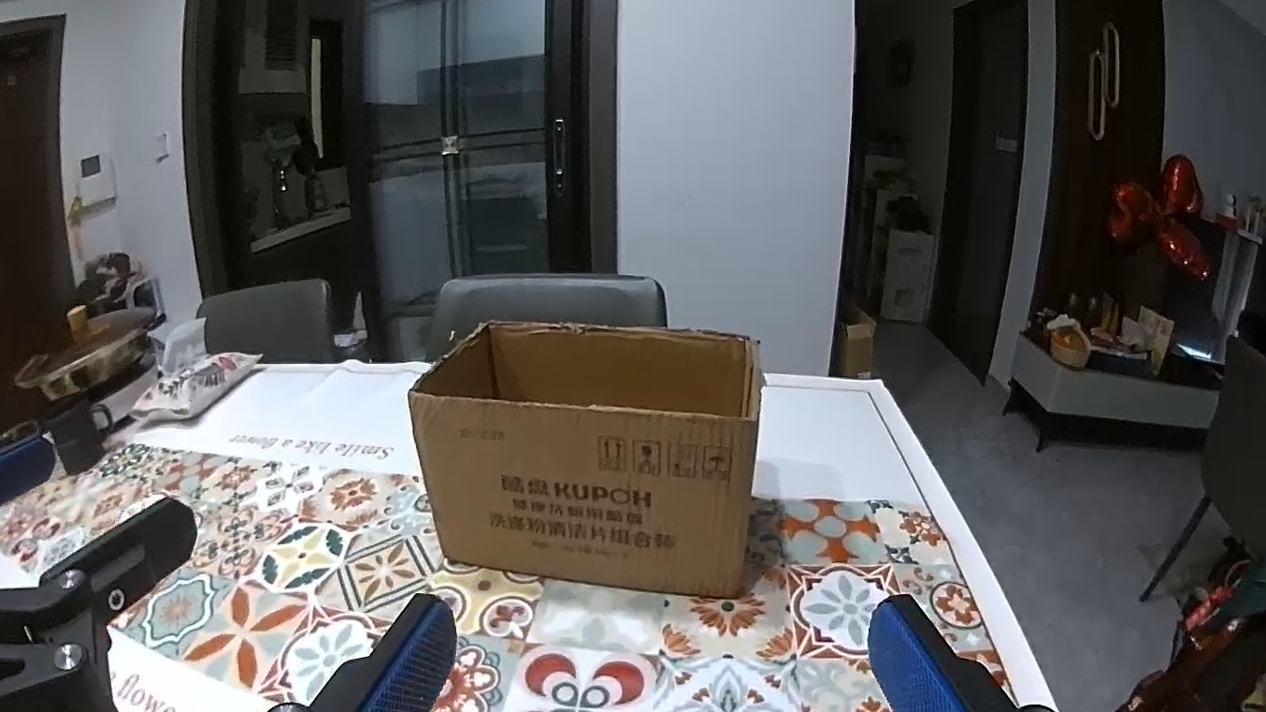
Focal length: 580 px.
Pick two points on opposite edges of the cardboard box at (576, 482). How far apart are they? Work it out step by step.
True size: about 20.5 cm
Edge pixels: (568, 578), (591, 327)
Apparent size = sqrt((591 - 568)^2 + (578 - 327)^2) = 252 px
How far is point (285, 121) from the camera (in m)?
2.32
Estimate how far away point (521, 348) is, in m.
0.49
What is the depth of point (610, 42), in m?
1.20
